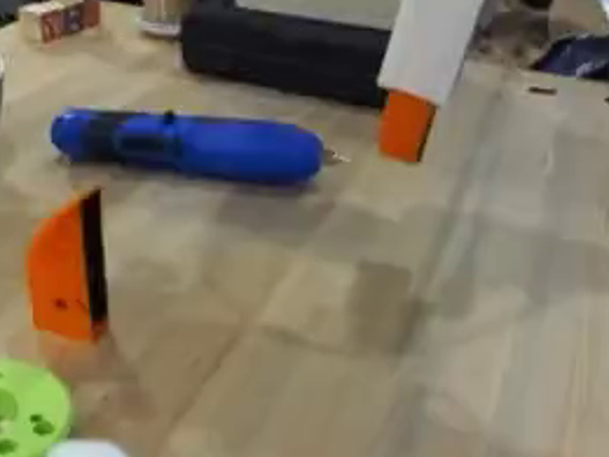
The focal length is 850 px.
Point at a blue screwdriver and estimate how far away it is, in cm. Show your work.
Position in the image: (221, 148)
Edge pixels: (53, 128), (330, 159)
Size in the image = sqrt((330 - 53)**2 + (159 - 128)**2) = 279 px
Actual size ~ 21.2 cm
Depth = focal length * actual size / size in the image = 850 * 21.2 / 279 = 64.6 cm
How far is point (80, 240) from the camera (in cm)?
44.4
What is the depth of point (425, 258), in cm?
57.5
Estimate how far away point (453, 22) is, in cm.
35.7
